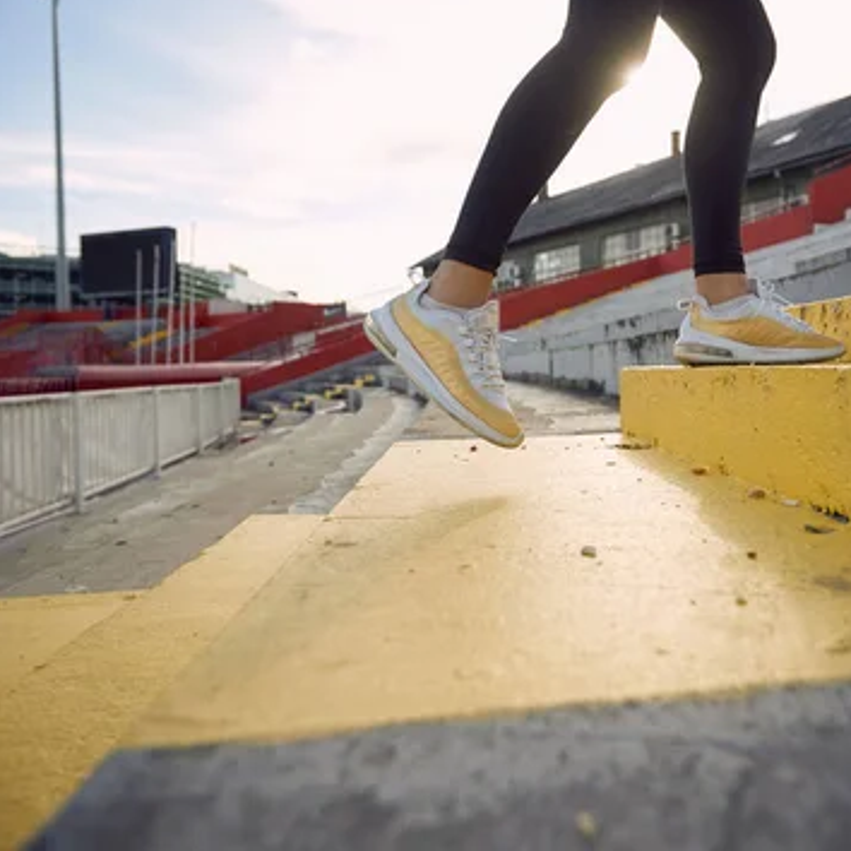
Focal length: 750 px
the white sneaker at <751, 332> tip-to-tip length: 10 inches
